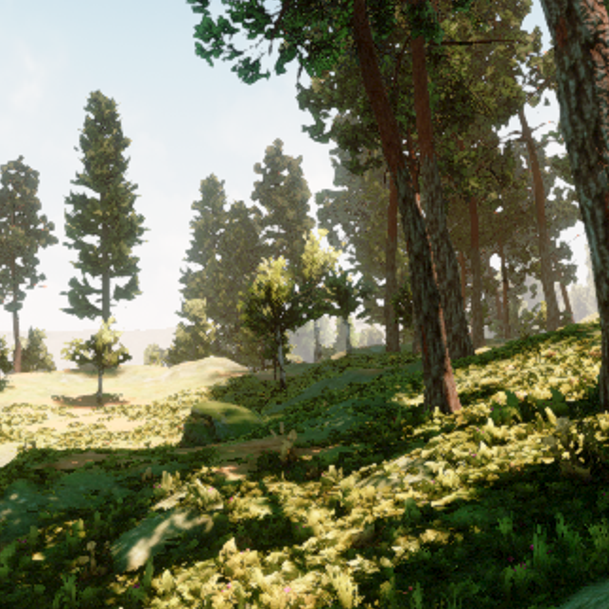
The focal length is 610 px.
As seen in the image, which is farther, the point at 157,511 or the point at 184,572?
the point at 157,511

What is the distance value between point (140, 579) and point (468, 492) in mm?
4864

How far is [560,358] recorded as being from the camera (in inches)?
638

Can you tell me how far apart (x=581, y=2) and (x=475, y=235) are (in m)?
36.4

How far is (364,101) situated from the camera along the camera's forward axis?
32348 mm

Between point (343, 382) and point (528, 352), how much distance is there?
1159 cm

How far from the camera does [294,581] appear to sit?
26.3ft

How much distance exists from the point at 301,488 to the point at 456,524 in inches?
177

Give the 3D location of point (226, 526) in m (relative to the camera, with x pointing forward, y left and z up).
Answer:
(10.77, 1.36, -3.77)

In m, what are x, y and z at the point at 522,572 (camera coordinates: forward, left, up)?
(5.30, -1.82, -2.20)

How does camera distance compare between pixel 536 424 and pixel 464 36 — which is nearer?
pixel 536 424

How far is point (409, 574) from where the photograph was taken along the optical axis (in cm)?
715

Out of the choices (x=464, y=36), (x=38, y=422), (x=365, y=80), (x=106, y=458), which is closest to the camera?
(x=365, y=80)

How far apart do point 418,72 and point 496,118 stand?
1893cm

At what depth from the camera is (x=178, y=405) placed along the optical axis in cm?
3356

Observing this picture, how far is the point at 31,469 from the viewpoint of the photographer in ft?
51.2

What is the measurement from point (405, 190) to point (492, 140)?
1779 inches

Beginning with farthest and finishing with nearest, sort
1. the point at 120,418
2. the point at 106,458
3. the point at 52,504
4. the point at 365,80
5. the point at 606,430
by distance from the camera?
the point at 120,418 → the point at 106,458 → the point at 365,80 → the point at 52,504 → the point at 606,430

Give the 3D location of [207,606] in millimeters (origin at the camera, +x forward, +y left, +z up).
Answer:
(7760, 1200, -3657)

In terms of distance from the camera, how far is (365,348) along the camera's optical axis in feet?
159

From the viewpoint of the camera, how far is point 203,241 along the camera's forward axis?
77.5 m

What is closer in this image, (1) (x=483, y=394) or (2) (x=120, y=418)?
(1) (x=483, y=394)

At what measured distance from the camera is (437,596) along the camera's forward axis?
613cm
